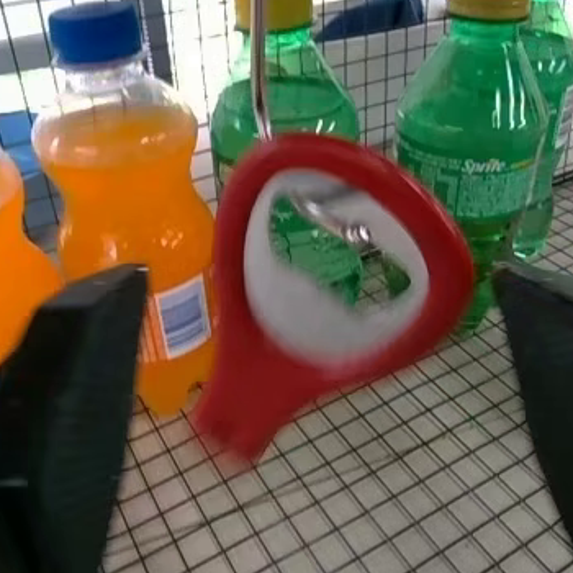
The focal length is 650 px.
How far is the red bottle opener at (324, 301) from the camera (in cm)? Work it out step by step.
True span ≈ 4.5 cm
Edge pixels: (217, 290), (459, 316)
Span in the image = √((459 - 217)² + (316 - 290)²) = 243 px
Distance from the camera = focal length · true span / span in the image = 650 · 4.5 / 243 = 12.0 cm
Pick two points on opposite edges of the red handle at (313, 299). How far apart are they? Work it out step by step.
True span ≈ 4.5 cm
Edge pixels: (215, 289), (461, 315)
Span in the image = √((461 - 215)² + (315 - 289)²) = 247 px
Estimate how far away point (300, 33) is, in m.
0.246
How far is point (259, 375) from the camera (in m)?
0.131
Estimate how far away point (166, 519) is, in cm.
23.3
